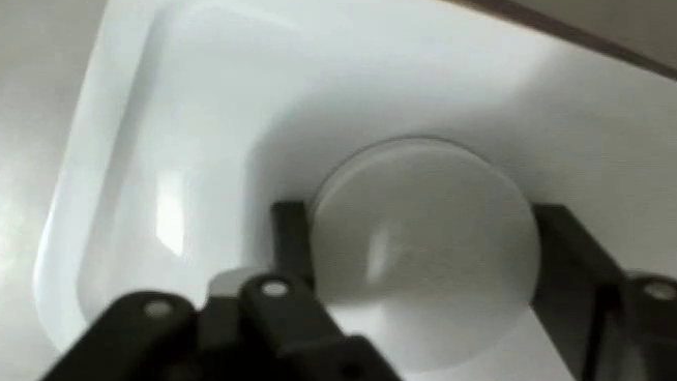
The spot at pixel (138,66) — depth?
In this image, the depth of the spot at pixel (138,66) is roughly 165 millimeters.
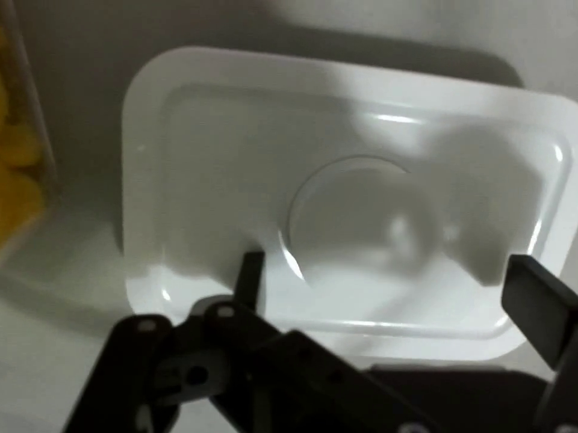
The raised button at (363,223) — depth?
In this image, the depth of the raised button at (363,223) is roughly 176 millimeters.
